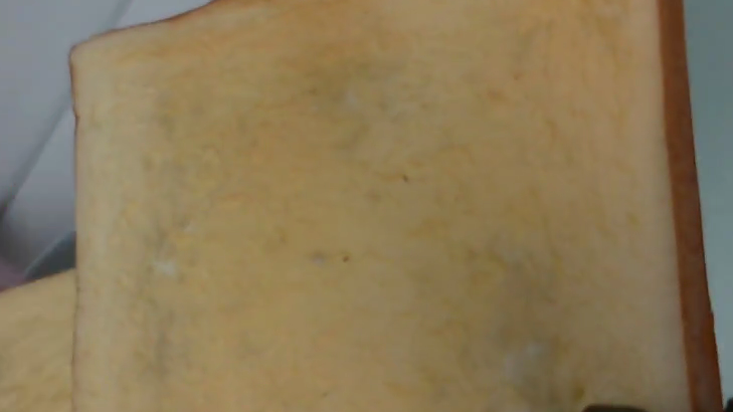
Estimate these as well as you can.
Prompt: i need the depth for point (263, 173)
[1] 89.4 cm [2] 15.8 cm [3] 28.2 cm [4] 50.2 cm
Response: 2

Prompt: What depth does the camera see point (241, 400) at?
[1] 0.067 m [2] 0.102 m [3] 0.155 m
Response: 3

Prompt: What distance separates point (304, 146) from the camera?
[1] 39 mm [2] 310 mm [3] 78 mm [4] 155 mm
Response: 4

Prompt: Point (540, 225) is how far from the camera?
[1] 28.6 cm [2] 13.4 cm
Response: 2

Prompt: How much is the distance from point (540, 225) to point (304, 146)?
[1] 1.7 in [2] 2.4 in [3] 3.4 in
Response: 1

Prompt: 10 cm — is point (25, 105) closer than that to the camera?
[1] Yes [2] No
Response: 2

